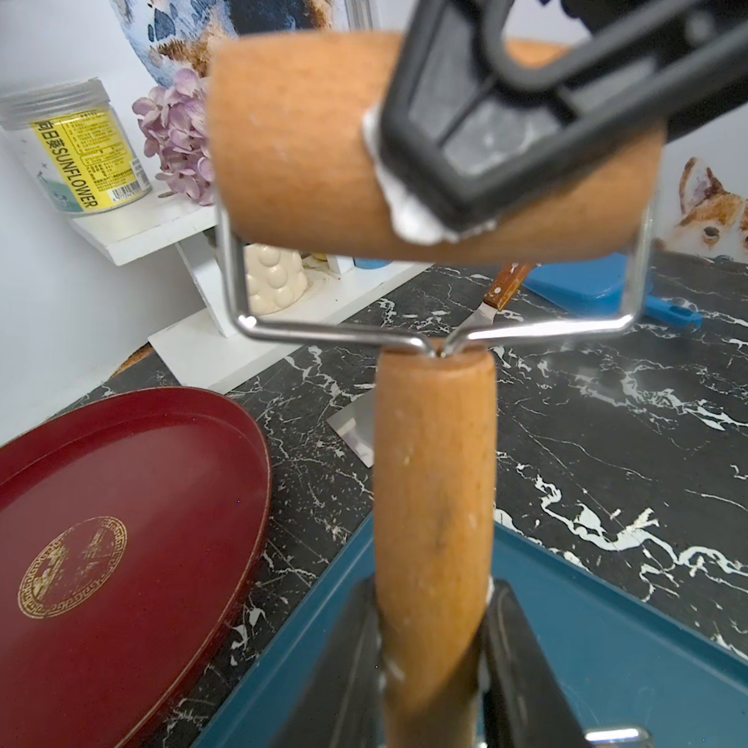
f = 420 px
Query: Which direction, left or right as seen in the image, should the drum at (303, 148) be nudged to get it closer to the wooden roller at (434, 486)?
1) left 2) right
Result: 2) right
Query: Is pulling the wooden roller at (434, 486) to the left in the photo a way to move it away from the drum at (303, 148)?
1) yes 2) no
Result: 2) no
Query: A graduated filter darkens the photo progressively toward its bottom edge. Which of the drum at (303, 148) or the wooden roller at (434, 486) gets darkened more?
1) the drum 2) the wooden roller
Result: 2) the wooden roller
